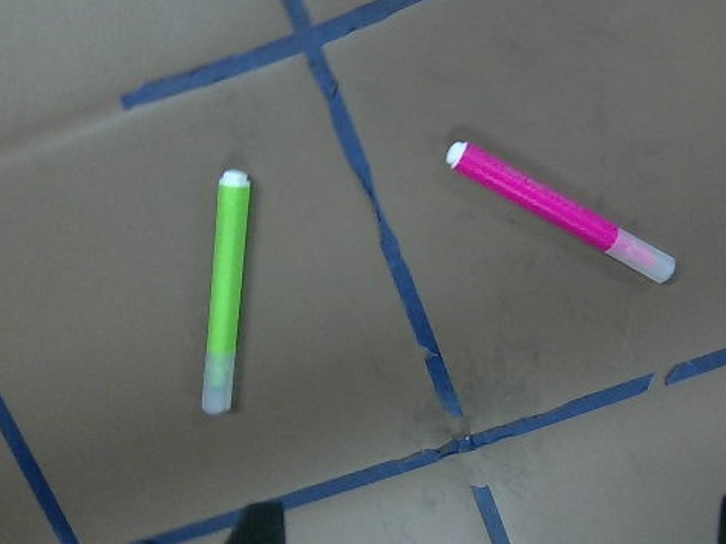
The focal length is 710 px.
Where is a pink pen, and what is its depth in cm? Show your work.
Position in the image: (467, 160)
Endpoints: (449, 149), (673, 273)
Span in pixels = √((673 − 449)² + (273 − 149)²) = 256 px
Actual span ≈ 13.5 cm
Depth = focal length × actual span / span in pixels = 710 × 13.5 / 256 = 37.4 cm
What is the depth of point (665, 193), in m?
0.377
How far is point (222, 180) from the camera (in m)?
0.362
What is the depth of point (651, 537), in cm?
42.0
